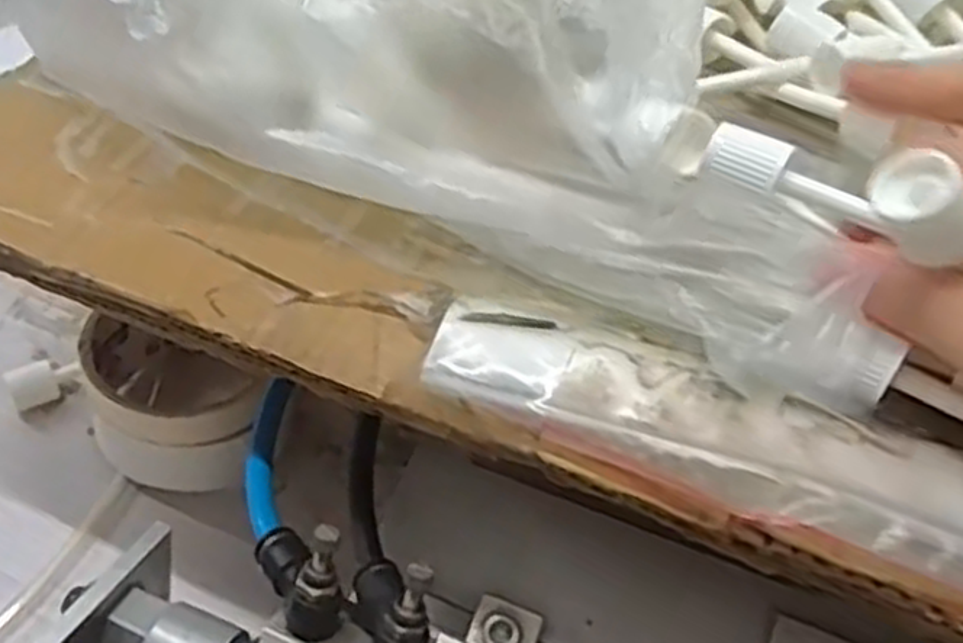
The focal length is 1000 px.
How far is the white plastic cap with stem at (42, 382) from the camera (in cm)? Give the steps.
Edge pixels: (9, 392), (81, 367)
Actual size ≈ 3.4 cm
Size in pixels = √((81 − 9)² + (392 − 367)²) = 76 px
Distance = focal length × actual size / size in pixels = 1000 × 3.4 / 76 = 44.7 cm
